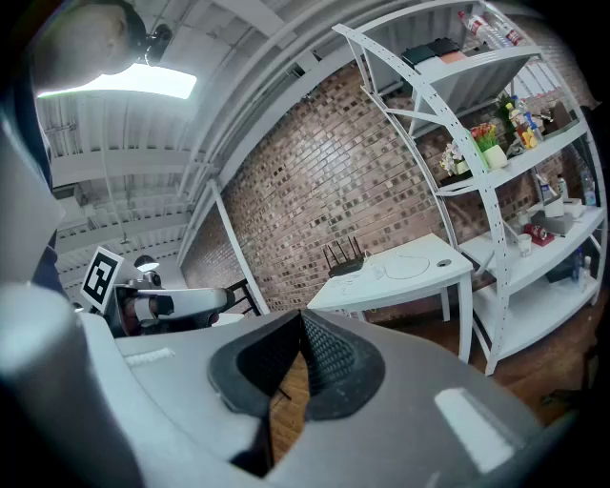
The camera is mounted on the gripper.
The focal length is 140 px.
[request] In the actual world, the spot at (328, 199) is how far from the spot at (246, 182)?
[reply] I get 111 centimetres.
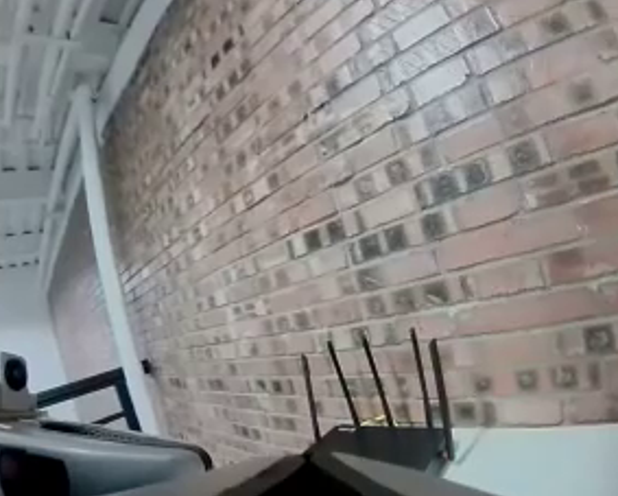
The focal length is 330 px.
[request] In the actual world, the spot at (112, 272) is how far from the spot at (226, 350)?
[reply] I get 80 centimetres.
